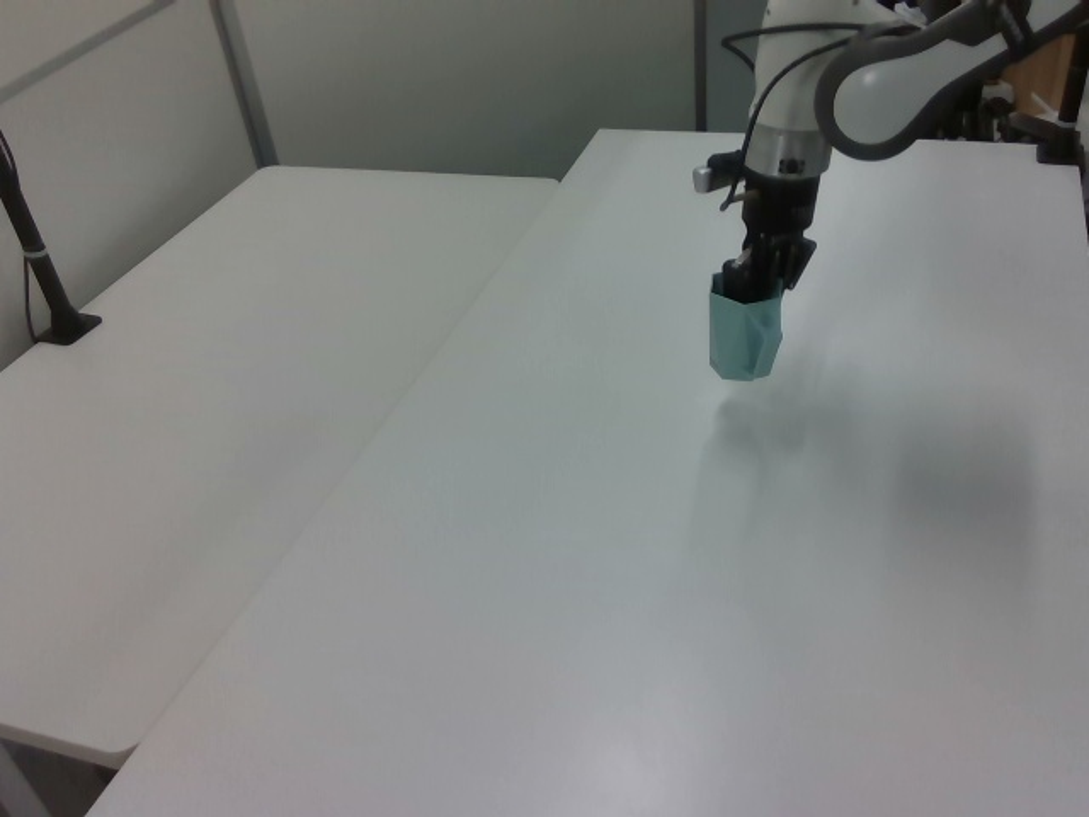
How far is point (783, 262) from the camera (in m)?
1.123
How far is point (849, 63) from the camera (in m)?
0.891
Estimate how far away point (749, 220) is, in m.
1.083
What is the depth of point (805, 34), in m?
0.963
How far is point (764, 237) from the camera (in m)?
1.081
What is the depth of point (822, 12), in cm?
95.4
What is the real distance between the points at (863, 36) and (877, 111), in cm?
12.6
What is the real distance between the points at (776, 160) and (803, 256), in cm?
15.0
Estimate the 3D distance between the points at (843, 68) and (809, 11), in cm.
9.5
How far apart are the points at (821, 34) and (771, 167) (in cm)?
13.1
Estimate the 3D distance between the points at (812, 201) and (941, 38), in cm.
23.6
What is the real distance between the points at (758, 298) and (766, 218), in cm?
9.2
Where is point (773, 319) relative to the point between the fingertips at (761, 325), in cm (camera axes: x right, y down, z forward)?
1.1, -0.7, -0.9
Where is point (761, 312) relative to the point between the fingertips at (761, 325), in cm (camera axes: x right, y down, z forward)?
-0.5, -1.3, -2.4
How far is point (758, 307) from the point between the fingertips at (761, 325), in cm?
3.8
